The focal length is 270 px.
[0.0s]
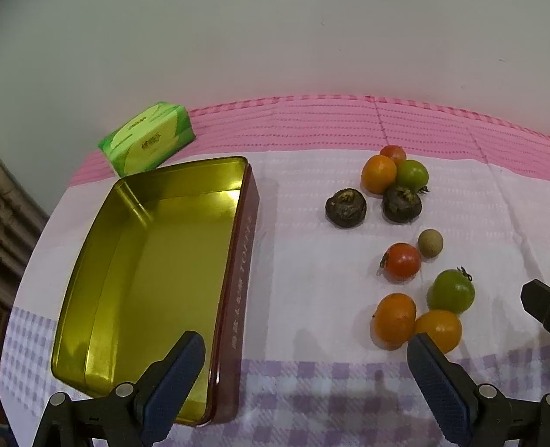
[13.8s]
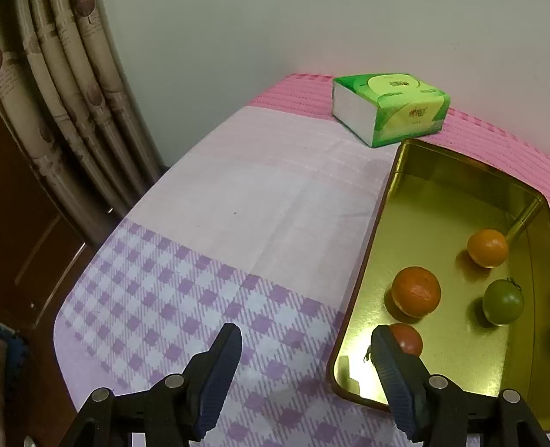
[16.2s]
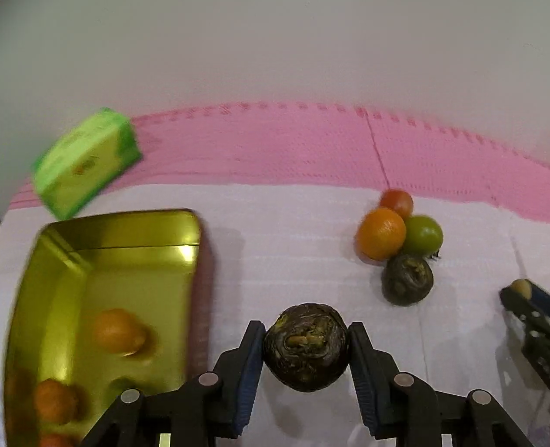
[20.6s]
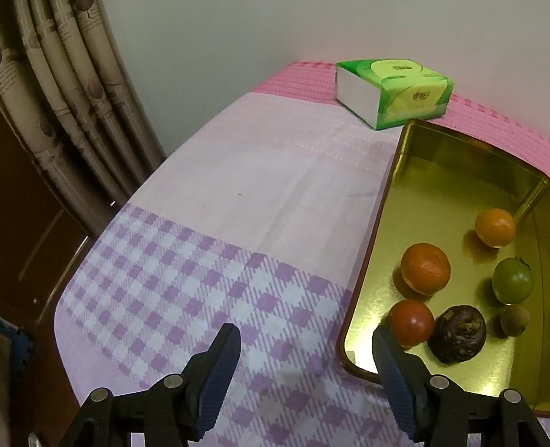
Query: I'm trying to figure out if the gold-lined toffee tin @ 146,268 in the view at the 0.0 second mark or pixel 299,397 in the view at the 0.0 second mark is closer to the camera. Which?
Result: Pixel 299,397 in the view at the 0.0 second mark, it seems.
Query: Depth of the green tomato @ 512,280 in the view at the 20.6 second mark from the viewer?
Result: I'd estimate 0.133 meters.
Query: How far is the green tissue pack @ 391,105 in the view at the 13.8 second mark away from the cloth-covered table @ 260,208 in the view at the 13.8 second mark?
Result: My estimate is 0.182 meters.
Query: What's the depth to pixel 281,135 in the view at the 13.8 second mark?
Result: Somewhere near 0.330 meters.
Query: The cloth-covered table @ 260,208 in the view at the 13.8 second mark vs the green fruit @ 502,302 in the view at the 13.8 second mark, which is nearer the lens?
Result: The green fruit is closer.
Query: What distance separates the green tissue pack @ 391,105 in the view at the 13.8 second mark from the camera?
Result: About 0.258 meters from the camera.
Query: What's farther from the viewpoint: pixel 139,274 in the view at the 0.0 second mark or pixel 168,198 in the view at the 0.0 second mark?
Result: The farther one is pixel 168,198 in the view at the 0.0 second mark.
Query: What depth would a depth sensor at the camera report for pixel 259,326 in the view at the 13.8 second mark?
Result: Close to 0.182 meters.
